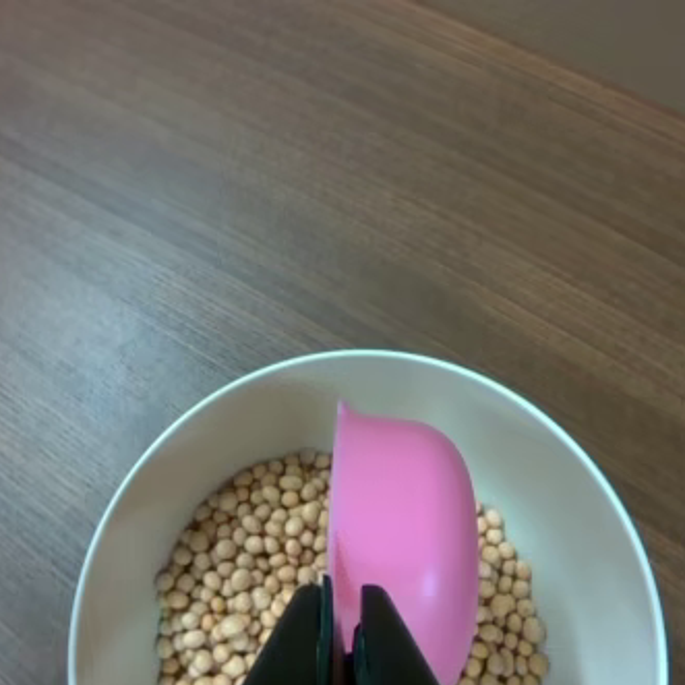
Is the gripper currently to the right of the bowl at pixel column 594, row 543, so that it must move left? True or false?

False

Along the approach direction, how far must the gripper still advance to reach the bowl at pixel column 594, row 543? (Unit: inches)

3.8 in

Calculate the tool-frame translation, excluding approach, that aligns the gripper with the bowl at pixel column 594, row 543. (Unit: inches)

Right 3.1 in, down 2.5 in

